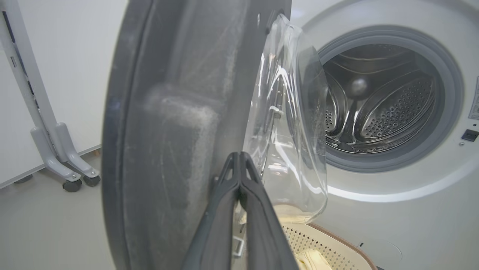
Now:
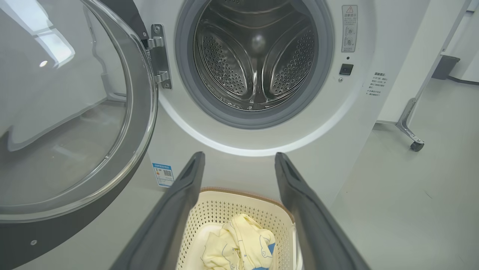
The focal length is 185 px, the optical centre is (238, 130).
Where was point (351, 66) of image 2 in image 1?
[476, 133]
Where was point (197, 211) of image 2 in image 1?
hidden
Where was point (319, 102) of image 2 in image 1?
[431, 160]
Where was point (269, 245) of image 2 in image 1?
out of view
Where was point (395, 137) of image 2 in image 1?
out of view
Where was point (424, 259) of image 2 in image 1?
out of view
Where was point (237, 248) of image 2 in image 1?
out of view
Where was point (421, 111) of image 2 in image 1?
out of view
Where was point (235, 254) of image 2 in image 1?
out of view
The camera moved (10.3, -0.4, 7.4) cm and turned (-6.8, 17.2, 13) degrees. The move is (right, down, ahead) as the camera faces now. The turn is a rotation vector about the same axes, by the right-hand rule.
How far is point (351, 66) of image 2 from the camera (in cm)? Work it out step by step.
Match in image 1: (476, 133)
Lens distortion: too large to triangulate
Depth ≈ 35.6 cm
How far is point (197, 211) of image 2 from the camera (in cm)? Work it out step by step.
Match in image 1: hidden, so can't triangulate
Depth ≈ 51.1 cm
